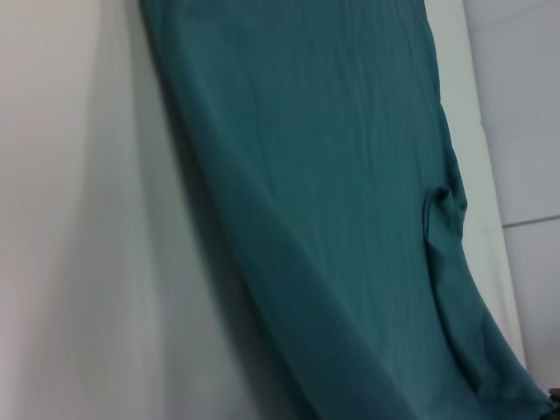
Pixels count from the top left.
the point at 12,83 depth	17.3 cm
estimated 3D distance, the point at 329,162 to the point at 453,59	57.4 cm
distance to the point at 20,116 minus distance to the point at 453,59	-67.0 cm
